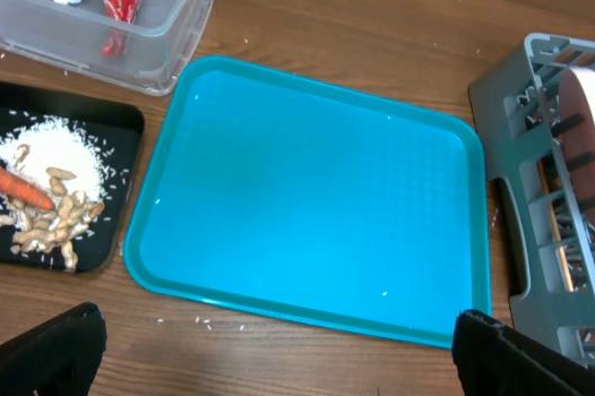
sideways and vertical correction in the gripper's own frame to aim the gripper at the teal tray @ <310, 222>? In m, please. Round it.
right 0.03 m, down 0.15 m
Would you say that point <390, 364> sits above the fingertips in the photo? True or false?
false
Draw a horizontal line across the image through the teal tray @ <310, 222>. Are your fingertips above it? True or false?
false
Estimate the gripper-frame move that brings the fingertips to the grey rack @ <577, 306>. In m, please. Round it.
right 0.30 m, down 0.19 m, forward 0.21 m
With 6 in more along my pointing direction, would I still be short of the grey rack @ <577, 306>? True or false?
true
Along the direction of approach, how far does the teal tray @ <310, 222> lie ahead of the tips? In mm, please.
approximately 299 mm
